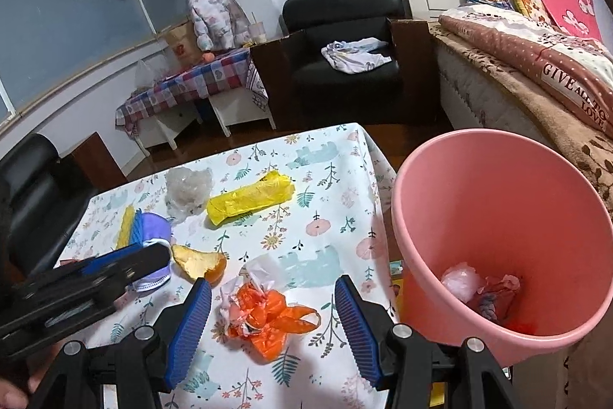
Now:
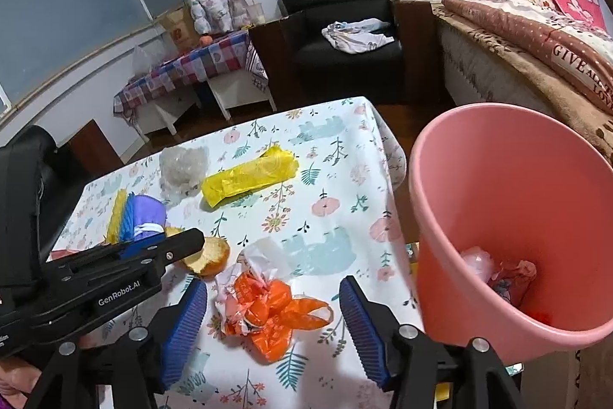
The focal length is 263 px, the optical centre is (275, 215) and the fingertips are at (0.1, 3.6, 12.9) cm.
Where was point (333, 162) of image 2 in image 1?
[326, 187]
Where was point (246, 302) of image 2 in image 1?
[247, 308]
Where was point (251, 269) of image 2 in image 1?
[252, 281]
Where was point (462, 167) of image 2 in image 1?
[447, 189]
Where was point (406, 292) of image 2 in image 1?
[385, 302]
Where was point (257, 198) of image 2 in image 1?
[256, 218]
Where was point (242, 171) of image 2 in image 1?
[244, 193]
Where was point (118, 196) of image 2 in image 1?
[125, 212]
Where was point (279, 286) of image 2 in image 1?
[275, 295]
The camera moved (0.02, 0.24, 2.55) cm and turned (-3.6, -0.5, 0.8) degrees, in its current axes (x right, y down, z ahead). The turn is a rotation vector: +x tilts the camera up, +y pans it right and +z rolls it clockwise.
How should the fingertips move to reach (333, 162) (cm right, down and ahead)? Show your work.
Match in image 1: (326, 187)
Lens distortion: small
With the camera's turn undone = (326, 187) rotated by (3.6, 0.5, -0.8) degrees = (328, 169)
Disparity in y = 169 − 162 = 7 px, too small to triangulate
Estimated depth ≈ 23.9 cm
Right of the camera ≈ 5.5 cm
Down from the camera ≈ -5.0 cm
Offset = (right, down, depth) − fingertips = (5.5, -5.0, 23.9) − (0.1, 3.6, 12.9) = (5.4, -8.6, 11.0) cm
Would the fingertips close on that exact spot? no
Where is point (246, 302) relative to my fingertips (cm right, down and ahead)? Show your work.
Match in image 1: (247, 308)
Lens distortion: too large to triangulate
Estimated depth ≈ 13.2 cm
Right of the camera = (x − centre x) × depth / focal length = (246 − 275) × 13.2 / 263 = -1.5 cm
Down from the camera = (y − centre y) × depth / focal length = (302 − 215) × 13.2 / 263 = 4.4 cm
Offset = (right, down, depth) − fingertips = (-1.5, 4.4, 13.2) − (0.1, 3.6, 12.9) = (-1.6, 0.8, 0.3) cm
Would the fingertips close on that exact spot? yes
